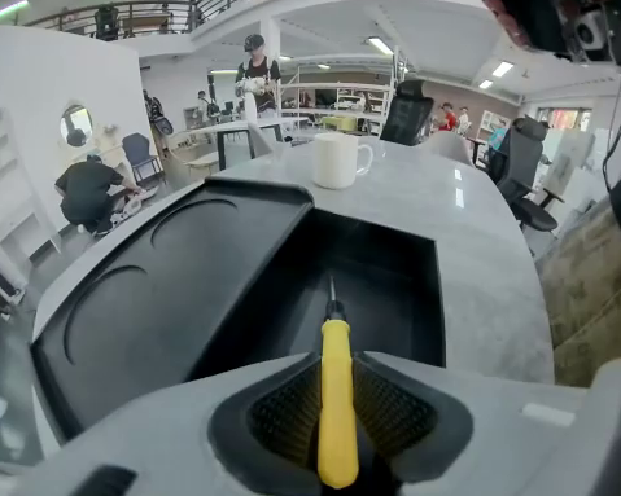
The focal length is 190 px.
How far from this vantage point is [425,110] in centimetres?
122.0

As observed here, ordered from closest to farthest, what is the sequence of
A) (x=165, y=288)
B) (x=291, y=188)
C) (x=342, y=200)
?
1. (x=165, y=288)
2. (x=291, y=188)
3. (x=342, y=200)

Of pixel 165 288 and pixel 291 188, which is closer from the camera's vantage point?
pixel 165 288

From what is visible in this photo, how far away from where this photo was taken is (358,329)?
16.5 centimetres

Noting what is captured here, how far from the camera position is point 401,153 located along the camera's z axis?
645 mm

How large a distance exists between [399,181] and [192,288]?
18.00 inches

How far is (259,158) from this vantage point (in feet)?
1.81

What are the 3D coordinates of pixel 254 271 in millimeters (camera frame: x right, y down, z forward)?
(-38, 15, 130)

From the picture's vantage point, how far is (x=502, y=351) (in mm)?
130

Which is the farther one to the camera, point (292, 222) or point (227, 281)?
point (292, 222)

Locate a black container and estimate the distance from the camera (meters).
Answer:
[219,257], 0.140 meters

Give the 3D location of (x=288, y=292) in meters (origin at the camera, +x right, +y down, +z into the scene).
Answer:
(-0.022, 0.042, 0.186)

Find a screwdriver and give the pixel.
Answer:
(336, 413)

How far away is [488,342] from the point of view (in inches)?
5.54

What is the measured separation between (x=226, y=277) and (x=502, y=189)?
2062mm

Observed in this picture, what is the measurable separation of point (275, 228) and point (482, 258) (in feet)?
0.98

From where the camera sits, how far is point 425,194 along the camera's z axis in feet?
1.24

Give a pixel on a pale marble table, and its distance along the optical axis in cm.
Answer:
(492, 270), 21.3 cm

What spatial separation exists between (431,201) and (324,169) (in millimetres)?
228

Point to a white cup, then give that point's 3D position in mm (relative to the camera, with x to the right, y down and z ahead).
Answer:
(337, 162), at (47, -158, 341)

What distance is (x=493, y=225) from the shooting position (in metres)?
0.30
